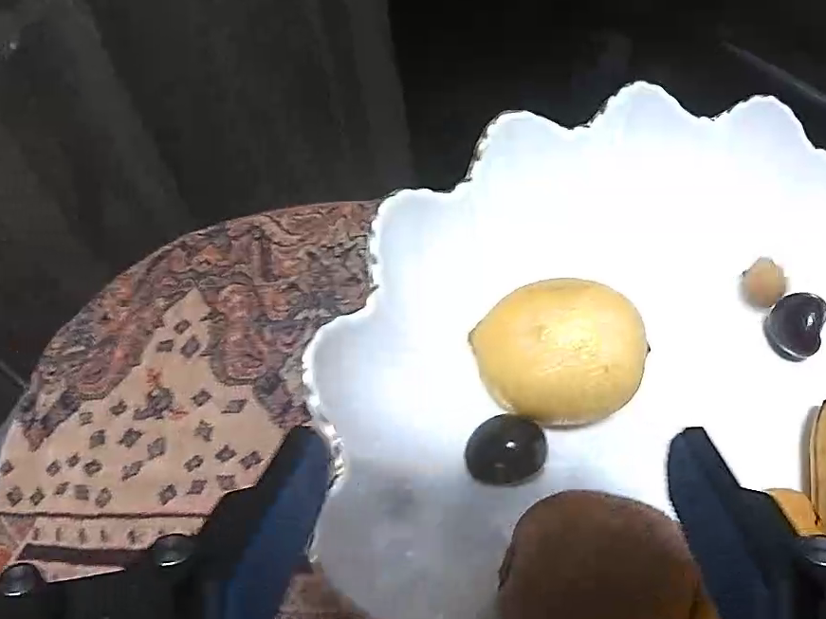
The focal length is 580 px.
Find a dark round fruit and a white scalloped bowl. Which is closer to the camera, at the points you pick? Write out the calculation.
Dark round fruit: at (505, 450), depth ≈ 19.7 cm
White scalloped bowl: at (653, 202), depth ≈ 25.2 cm
Compare the depths: 19.7 < 25.2
Closer to the camera: dark round fruit
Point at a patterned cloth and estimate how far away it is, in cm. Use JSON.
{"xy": [163, 399], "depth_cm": 24.2}
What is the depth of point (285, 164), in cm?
47.9
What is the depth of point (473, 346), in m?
0.21
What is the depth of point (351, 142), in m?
0.55
